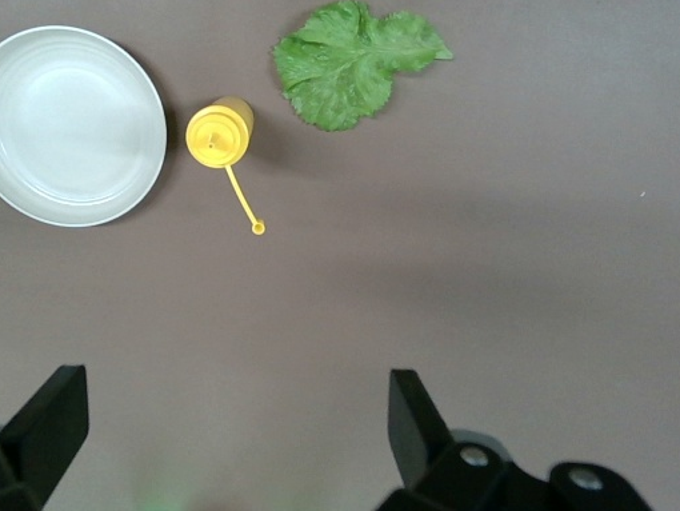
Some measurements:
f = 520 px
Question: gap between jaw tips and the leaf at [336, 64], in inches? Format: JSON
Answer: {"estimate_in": 15.5}

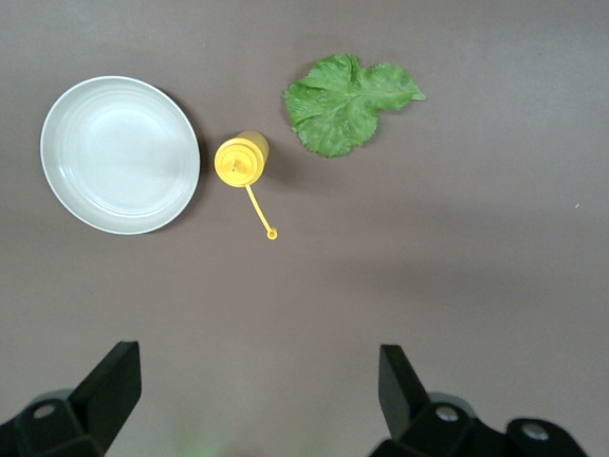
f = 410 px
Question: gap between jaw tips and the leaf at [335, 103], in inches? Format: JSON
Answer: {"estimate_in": 15.6}

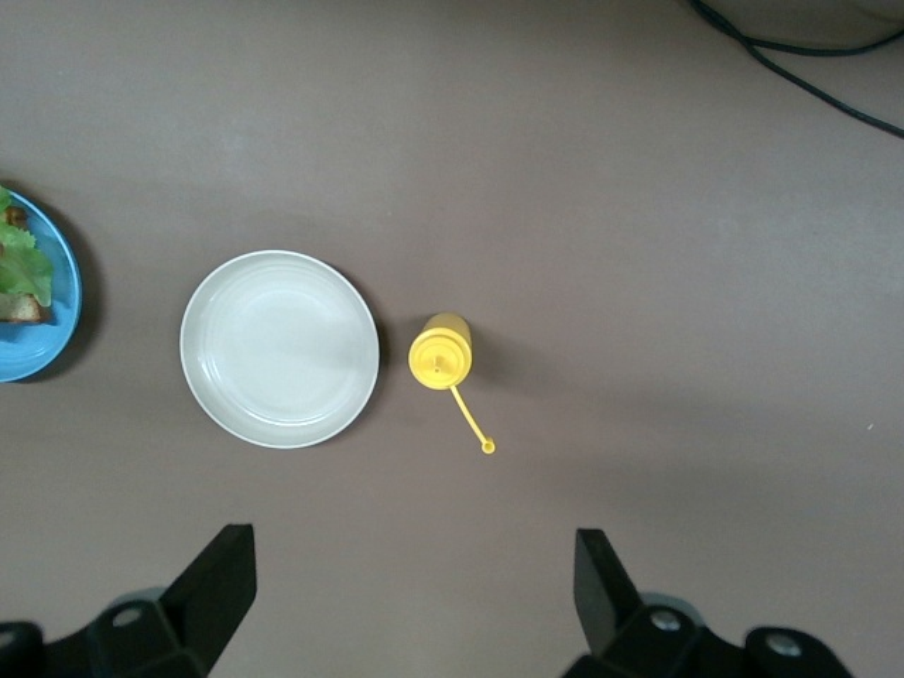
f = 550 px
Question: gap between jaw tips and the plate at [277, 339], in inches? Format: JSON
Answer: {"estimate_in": 16.9}

